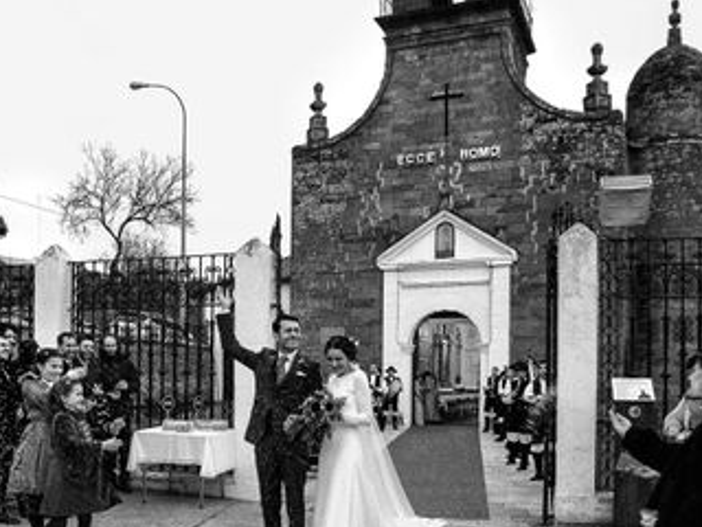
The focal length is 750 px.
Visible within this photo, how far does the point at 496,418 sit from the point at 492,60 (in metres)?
9.75

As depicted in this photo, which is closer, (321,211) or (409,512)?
(409,512)

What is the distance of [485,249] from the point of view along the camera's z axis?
64.8ft

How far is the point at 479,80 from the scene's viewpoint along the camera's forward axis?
2076 centimetres

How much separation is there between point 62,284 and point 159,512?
11.2 feet

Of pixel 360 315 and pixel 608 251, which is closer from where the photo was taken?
pixel 608 251

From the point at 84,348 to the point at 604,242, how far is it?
6111 millimetres

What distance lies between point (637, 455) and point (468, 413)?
20228 millimetres

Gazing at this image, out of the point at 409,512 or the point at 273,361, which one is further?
the point at 409,512

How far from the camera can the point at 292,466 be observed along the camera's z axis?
5869 mm

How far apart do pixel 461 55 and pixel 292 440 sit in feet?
56.2

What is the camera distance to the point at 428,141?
68.7 ft

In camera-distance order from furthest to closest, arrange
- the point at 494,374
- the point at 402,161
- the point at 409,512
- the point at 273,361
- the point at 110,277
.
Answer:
the point at 402,161 > the point at 494,374 > the point at 110,277 > the point at 409,512 > the point at 273,361

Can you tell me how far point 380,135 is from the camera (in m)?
21.4

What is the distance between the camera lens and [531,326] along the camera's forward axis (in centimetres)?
1908

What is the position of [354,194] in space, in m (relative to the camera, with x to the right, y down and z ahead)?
(0.07, -1.97, 21.38)

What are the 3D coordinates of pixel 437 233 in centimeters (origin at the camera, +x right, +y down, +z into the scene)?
(227, -80, 2014)

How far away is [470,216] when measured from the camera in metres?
20.2

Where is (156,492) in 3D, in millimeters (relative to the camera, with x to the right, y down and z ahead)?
(-2411, 2834, 9226)

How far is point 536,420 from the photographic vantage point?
1044 centimetres

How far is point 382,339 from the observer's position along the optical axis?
2038 centimetres

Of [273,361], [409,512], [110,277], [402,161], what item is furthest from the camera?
[402,161]

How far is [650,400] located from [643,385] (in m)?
0.16
